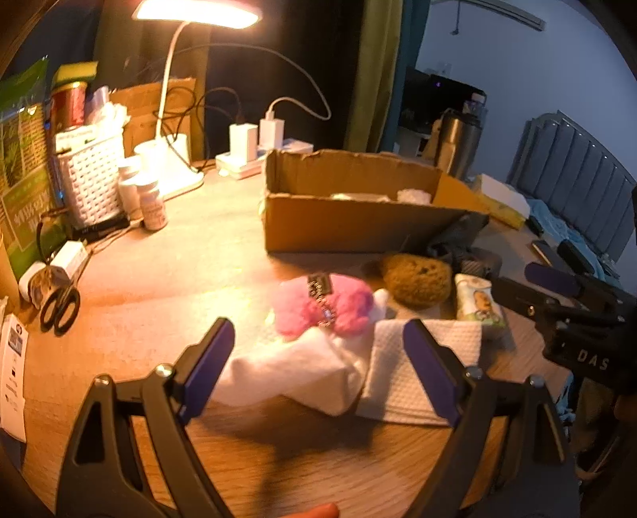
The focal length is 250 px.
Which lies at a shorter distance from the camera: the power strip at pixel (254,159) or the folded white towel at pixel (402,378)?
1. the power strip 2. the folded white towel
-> 2
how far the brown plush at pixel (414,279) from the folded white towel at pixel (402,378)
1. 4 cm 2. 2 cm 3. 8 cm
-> 3
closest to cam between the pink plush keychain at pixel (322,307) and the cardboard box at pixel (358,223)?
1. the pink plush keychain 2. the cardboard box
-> 1
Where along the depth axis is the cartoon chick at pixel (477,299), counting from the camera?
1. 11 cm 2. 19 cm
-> 2
